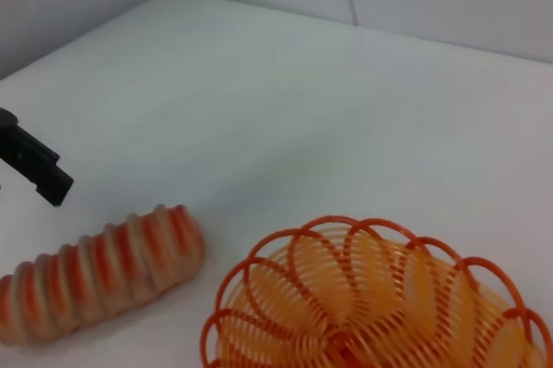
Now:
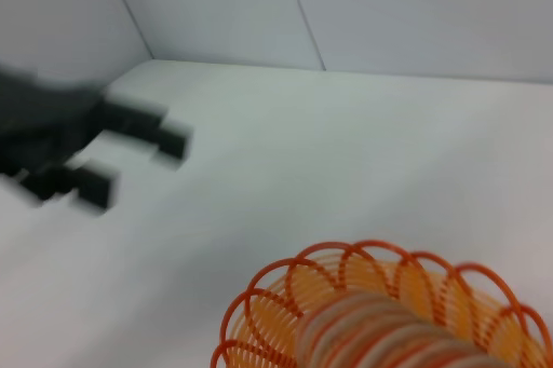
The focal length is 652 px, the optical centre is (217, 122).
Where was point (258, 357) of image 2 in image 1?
[252, 327]
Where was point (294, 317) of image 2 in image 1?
[293, 288]
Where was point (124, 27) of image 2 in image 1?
out of view
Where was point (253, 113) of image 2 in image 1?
[272, 61]
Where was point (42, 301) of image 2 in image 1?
[42, 230]
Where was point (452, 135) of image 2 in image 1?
[477, 111]
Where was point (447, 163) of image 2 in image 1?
[468, 141]
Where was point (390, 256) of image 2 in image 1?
[397, 232]
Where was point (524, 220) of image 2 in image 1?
[541, 213]
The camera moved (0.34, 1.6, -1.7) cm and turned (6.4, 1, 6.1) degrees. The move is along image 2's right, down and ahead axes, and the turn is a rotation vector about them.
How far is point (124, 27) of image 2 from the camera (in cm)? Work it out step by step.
Match in image 1: out of view, so can't triangulate
Estimated depth ≈ 102.6 cm
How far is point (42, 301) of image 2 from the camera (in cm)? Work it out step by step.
Match in image 1: (42, 230)
Lens distortion: small
Without the rotation = (42, 230) rotated by (-6.4, -1, -6.1) degrees = (42, 327)
Shift in y = 327 - 301 = 26 px
Pixels from centre = 327 - 122 = 205 px
Depth = (focal length × move down - pixels from centre × move ahead) / shift = (652 × 1.6 - 205 × (-1.7)) / 26 = (1043.2 - (-348.5)) / 26 = 1391.7 / 26 = 53.5 cm
